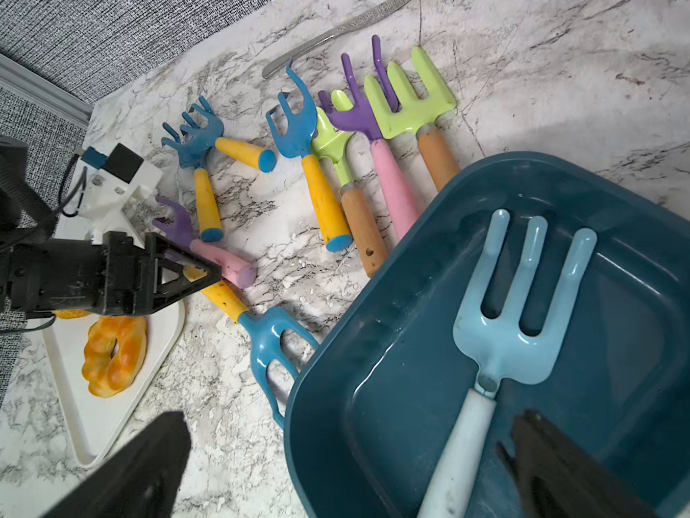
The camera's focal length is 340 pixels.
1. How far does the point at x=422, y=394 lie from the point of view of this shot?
About 25.9 centimetres.
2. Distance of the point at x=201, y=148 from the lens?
Estimated at 46.6 centimetres.
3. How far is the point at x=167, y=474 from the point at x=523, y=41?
Estimated: 36.6 centimetres.
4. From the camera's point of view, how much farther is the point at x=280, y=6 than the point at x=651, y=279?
By about 28.0 centimetres.
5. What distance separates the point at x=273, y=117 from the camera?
It's 43.1 centimetres away.
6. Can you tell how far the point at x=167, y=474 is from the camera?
The depth is 9.2 centimetres.
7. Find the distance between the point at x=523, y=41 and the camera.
It's roughly 29.1 centimetres from the lens.
